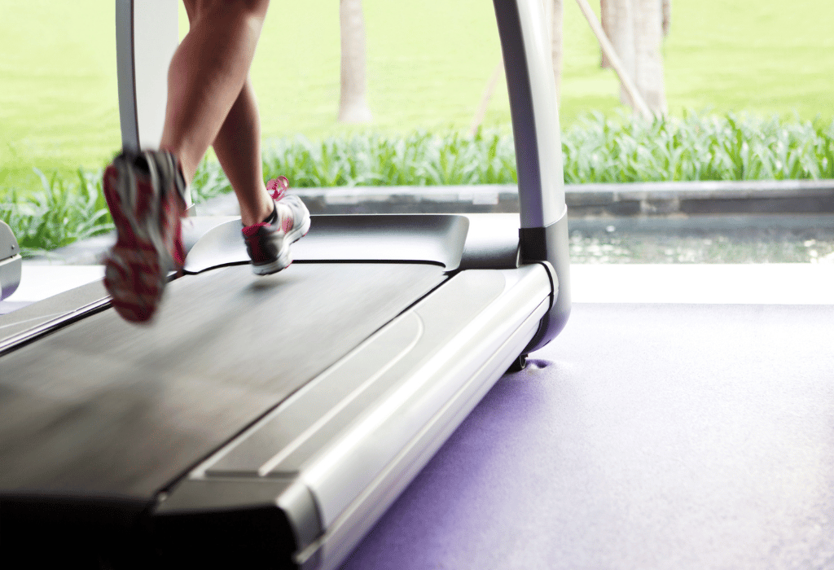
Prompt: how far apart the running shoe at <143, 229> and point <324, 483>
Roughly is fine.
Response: 0.5 metres

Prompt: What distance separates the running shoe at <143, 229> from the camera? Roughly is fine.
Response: 1.7 metres

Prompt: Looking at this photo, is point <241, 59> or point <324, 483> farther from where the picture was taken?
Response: Point <241, 59>

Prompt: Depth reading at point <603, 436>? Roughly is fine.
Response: 2.0 metres

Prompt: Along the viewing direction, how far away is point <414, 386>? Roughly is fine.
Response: 1.7 metres

